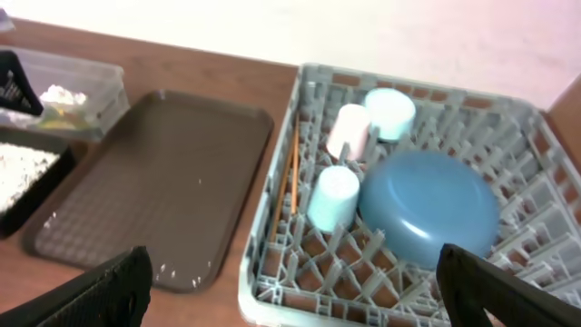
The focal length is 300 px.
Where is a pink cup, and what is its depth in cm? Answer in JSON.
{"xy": [349, 131], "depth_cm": 51.3}
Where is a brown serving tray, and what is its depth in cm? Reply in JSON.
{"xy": [154, 192], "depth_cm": 50.6}
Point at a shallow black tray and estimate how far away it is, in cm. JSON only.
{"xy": [37, 141], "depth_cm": 54.8}
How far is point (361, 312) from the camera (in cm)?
39.3
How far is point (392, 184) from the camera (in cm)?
42.6
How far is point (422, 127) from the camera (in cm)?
64.0
